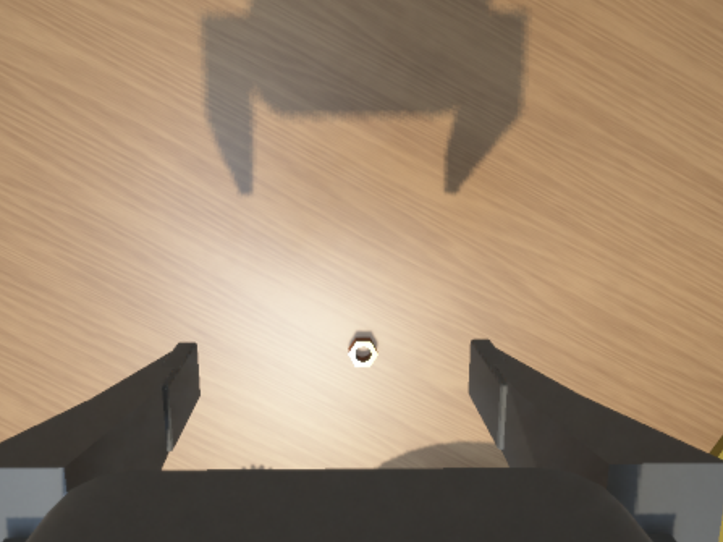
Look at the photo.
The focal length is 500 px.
I want to know how far the nut at (363, 359) is from the camera. (Unit: centimetres) Just the number. 25.9
I want to know how far pixel (91, 361) is from the camera. (Unit: centimetres) Just the number. 25.6
I want to know how far pixel (612, 80) is from the camera. (Unit: centimetres) Just the number. 23.4
I want to know how far pixel (84, 363) is from the camera. (Unit: centimetres) Just the number. 25.6
I want to know how far pixel (710, 372) is from the camera. (Unit: centimetres) Just the number. 27.6
I want to know how far pixel (605, 237) is from the camera. (Unit: centimetres) Just the number. 25.4
Pixel (196, 324) — depth (centimetres)? Just the number. 25.4
